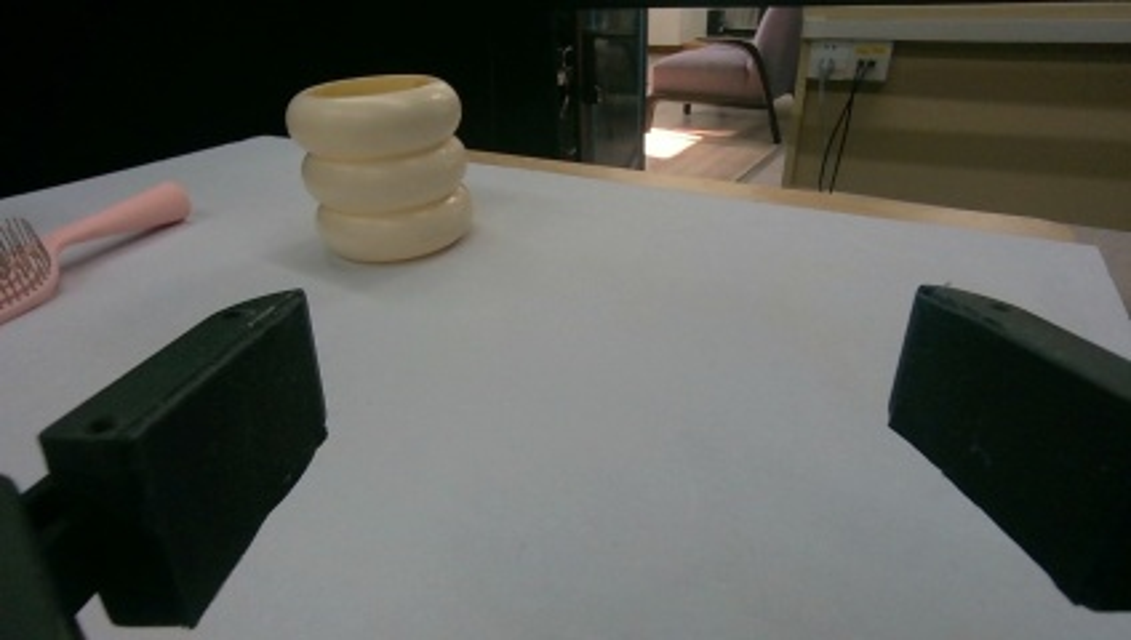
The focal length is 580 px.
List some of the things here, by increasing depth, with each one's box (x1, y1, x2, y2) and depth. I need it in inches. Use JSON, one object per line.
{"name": "cream ribbed cup", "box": [285, 75, 472, 261], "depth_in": 13.1}
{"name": "white power outlet", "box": [808, 40, 894, 83], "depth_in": 52.7}
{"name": "purple armchair", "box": [646, 8, 803, 144], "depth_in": 120.2}

